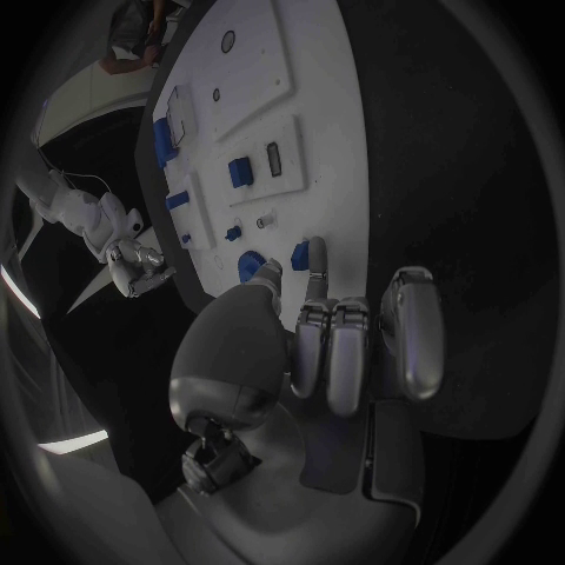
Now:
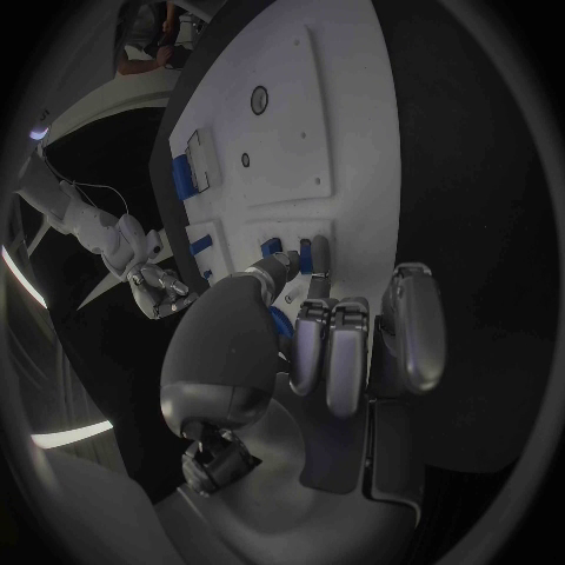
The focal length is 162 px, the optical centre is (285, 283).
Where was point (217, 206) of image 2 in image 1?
[193, 158]
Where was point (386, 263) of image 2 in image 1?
[358, 141]
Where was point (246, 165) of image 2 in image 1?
[217, 99]
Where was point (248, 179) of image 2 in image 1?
[218, 110]
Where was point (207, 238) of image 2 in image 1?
[184, 194]
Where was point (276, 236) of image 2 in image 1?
[244, 155]
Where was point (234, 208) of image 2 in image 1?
[208, 151]
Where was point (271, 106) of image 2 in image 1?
[237, 41]
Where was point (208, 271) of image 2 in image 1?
[187, 235]
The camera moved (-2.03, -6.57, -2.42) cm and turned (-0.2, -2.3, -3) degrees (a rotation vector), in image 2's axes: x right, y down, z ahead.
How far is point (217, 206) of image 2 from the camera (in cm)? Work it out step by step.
Match in image 1: (193, 158)
Lens distortion: too large to triangulate
Estimated depth ≈ 22.1 cm
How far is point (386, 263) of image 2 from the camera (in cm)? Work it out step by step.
Match in image 1: (358, 141)
Lens distortion: too large to triangulate
Estimated depth ≈ 11.3 cm
